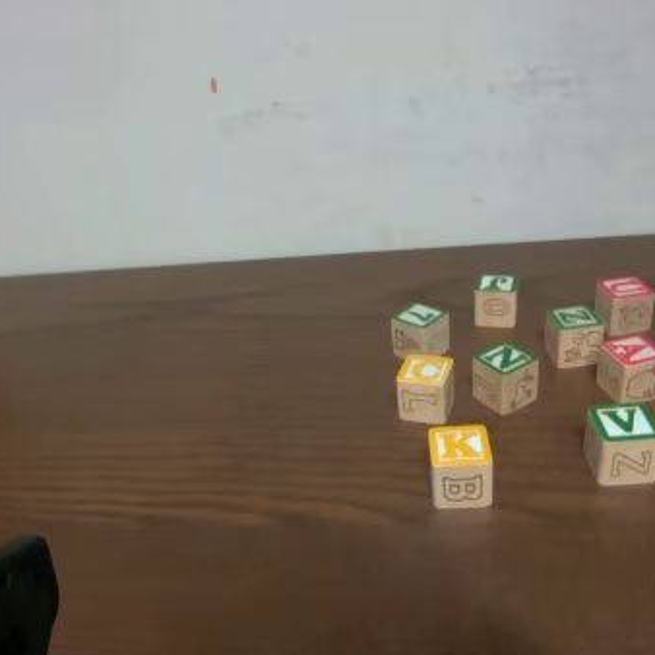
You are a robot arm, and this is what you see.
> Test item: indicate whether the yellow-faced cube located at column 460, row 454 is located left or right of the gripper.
I'd say right.
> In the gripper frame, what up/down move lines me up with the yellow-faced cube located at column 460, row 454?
Go 0.113 m down.
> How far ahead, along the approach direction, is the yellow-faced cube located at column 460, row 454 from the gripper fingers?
That'd be 0.188 m.
